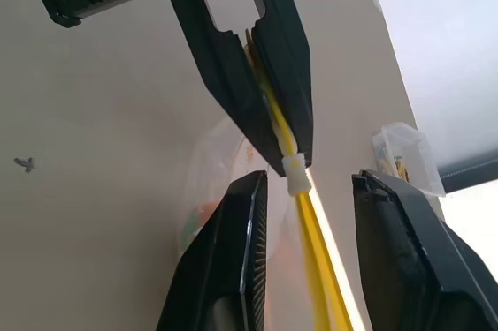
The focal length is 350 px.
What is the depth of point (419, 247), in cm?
6.2
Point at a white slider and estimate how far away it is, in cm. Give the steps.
Pixel: (294, 169)
Endpoints: (291, 155), (301, 193)
Span in the image = sqrt((301 - 291)^2 + (193 - 155)^2) = 39 px
Actual span ≈ 1.2 cm
Distance from the camera = focal length * actual span / span in the image = 350 * 1.2 / 39 = 10.8 cm
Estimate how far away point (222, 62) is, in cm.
10.6
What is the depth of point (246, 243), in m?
0.067
